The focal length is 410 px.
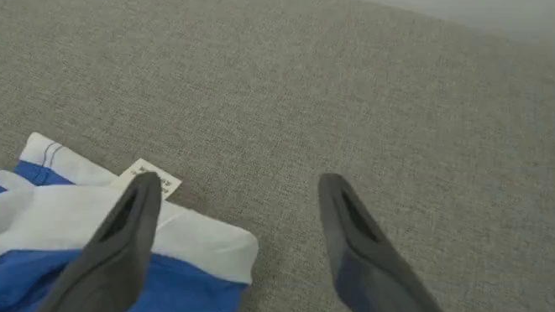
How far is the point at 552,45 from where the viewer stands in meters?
0.450

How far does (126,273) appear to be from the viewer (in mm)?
81

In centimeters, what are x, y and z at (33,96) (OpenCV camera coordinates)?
(-15.8, -3.8, 25.2)

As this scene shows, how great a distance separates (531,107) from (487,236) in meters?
0.112

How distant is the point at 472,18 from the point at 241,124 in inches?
13.10

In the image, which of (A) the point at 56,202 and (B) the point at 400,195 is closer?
(A) the point at 56,202

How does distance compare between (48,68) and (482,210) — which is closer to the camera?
(482,210)

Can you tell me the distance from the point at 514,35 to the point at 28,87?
46.9 centimetres

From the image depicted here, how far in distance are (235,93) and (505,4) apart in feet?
1.069

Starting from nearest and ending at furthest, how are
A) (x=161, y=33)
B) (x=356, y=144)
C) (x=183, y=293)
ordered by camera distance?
(x=183, y=293)
(x=356, y=144)
(x=161, y=33)

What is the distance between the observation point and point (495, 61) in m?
0.315

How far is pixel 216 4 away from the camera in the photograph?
1.060 feet

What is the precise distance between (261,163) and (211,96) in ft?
0.196

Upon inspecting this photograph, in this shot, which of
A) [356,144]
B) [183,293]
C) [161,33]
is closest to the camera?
[183,293]

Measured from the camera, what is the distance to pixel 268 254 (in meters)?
0.214

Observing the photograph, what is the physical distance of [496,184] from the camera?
24.8 cm

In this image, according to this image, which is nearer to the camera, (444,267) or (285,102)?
(444,267)

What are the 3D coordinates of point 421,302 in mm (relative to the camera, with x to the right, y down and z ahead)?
(25, 25, 75)

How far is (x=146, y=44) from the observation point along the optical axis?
288 millimetres

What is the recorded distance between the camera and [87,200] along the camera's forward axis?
18.1 centimetres

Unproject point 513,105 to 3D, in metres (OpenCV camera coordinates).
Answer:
(0.158, -0.034, 0.287)

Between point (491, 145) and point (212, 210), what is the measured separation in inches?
6.88

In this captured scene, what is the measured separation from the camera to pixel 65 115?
0.247 m
